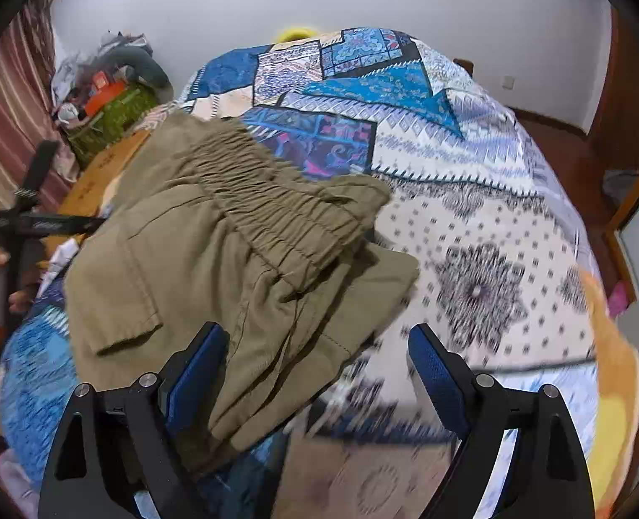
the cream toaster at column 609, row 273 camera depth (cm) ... can't see any cream toaster
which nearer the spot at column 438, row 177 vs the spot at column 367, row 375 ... spot at column 367, row 375
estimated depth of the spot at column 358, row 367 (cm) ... 12
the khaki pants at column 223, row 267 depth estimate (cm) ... 13
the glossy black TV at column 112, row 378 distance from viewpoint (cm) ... not in this picture
